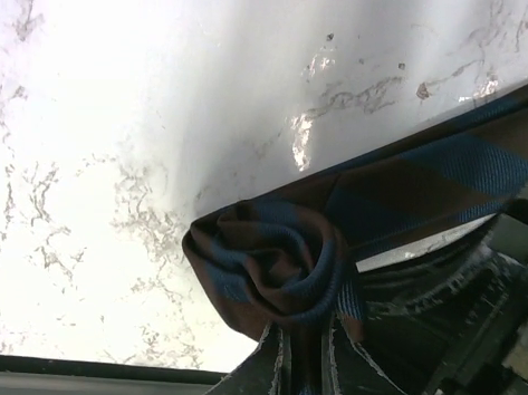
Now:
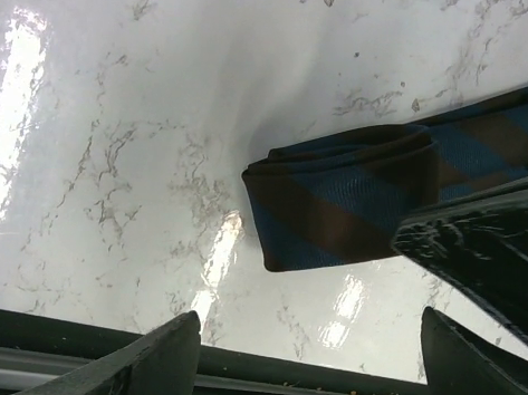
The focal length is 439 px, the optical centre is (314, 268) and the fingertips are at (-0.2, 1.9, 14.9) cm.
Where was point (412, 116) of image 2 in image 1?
[417, 109]
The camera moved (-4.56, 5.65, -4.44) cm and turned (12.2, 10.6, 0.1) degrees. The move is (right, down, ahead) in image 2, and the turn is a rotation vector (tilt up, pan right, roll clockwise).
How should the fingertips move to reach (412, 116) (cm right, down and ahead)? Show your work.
Match in image 1: (417, 109)
Lens distortion: small
Corrected for the turn = (417, 109) rotated by (-12.2, -10.6, -0.1) degrees = (330, 211)
Disparity in y = 211 − 116 = 95 px
Pixels from centre = 211 − 268 = -57 px
Depth = (focal length × move down − pixels from centre × move ahead) ÷ disparity = (439 × 5.65 − (-57) × (-4.44)) ÷ 95 = (2480.35 − 253.08) ÷ 95 = 2227.27 ÷ 95 = 23.4 cm
Right of the camera = (x − centre x) × depth ÷ focal length = (412 − 314) × 23.4 ÷ 439 = 5.2 cm
Down from the camera = (y − centre y) × depth ÷ focal length = (116 − 268) × 23.4 ÷ 439 = -8.1 cm
Offset = (right, down, depth) − fingertips = (5.2, -8.1, 23.4) − (-0.2, 1.9, 14.9) = (5.4, -10.0, 8.5) cm
Is that point where the fingertips would close? no
